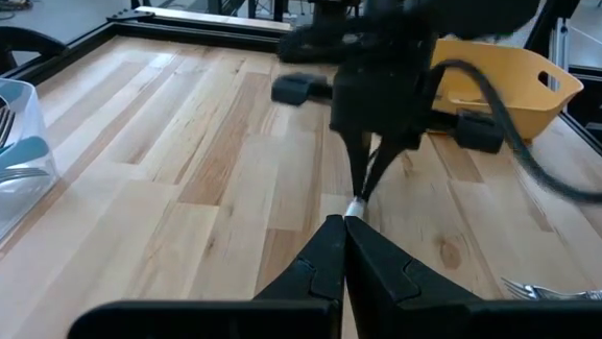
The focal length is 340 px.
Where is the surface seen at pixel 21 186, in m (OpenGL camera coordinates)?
(-0.228, -0.014, -0.282)

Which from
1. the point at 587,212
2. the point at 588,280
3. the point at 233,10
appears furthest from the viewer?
the point at 233,10

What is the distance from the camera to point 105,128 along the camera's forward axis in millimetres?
377

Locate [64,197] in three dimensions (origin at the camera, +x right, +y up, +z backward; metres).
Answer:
(-0.201, -0.024, -0.293)

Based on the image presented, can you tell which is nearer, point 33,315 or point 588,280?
point 33,315

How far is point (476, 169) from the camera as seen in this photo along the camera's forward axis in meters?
0.37

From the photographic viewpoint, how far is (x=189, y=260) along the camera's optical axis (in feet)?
0.83

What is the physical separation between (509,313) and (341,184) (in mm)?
302

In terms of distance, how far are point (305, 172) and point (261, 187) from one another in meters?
0.05

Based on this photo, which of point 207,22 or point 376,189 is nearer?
point 376,189

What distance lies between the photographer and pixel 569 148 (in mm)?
423

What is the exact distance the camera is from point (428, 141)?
0.41 m

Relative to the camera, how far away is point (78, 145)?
35.0 centimetres

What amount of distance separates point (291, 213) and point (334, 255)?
0.23 m

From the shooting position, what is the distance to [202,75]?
50.2cm

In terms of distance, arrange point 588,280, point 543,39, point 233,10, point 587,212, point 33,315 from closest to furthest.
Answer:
point 33,315 < point 588,280 < point 587,212 < point 543,39 < point 233,10

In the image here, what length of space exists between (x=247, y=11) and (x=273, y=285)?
109.35 inches

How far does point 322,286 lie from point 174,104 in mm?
415

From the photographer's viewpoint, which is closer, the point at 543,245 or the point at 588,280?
the point at 588,280

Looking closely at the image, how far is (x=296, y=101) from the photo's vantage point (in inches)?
10.96

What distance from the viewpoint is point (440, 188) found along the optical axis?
1.120 feet

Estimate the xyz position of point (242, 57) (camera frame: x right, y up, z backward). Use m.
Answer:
(-0.096, 0.184, -0.564)

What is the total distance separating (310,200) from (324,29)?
15.0 centimetres
